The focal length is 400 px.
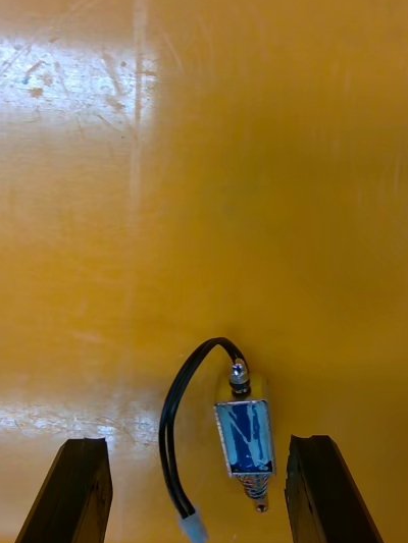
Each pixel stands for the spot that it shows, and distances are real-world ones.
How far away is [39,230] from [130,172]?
32 millimetres

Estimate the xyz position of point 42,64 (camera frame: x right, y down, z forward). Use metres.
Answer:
(-0.044, -0.056, 0.107)

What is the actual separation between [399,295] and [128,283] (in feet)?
0.28

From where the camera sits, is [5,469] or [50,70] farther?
[5,469]

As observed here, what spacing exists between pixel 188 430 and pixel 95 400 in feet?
0.11

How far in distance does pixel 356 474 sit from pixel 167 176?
0.12 m

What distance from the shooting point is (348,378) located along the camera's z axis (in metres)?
0.14

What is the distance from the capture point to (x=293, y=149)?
0.12 m

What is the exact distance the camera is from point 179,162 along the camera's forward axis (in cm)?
11.5

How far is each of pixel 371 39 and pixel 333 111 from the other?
0.02 meters

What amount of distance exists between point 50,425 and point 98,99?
0.349 feet

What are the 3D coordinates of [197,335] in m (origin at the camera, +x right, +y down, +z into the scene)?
(-0.002, 0.021, 0.129)

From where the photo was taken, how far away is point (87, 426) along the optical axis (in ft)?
0.45

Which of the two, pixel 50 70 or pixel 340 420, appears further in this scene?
pixel 340 420

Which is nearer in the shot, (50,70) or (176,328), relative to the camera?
(50,70)

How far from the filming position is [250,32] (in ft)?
0.35

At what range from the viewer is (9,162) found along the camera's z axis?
0.371ft

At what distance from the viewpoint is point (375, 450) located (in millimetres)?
143

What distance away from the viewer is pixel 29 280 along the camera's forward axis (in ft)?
0.40

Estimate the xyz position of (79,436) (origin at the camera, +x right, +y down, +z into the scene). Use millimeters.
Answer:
(-43, 57, 138)

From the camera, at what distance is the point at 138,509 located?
147mm
